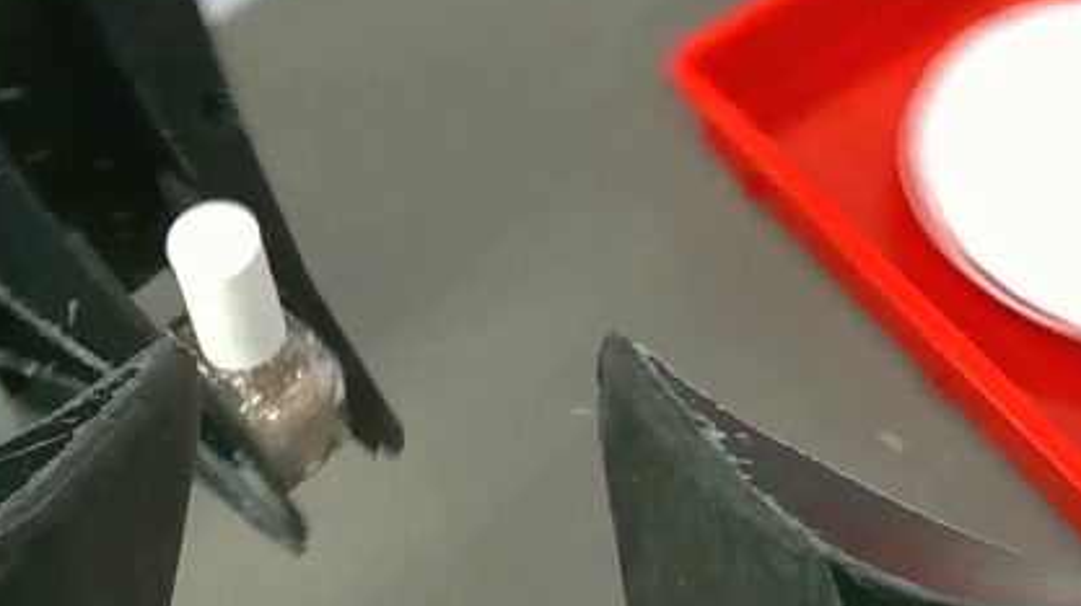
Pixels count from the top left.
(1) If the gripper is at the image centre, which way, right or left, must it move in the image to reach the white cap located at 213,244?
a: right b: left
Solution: b
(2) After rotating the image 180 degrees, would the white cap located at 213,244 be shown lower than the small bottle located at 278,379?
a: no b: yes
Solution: b
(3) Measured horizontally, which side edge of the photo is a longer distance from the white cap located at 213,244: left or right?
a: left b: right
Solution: b
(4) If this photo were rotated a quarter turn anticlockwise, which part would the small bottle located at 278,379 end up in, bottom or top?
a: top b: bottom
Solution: b
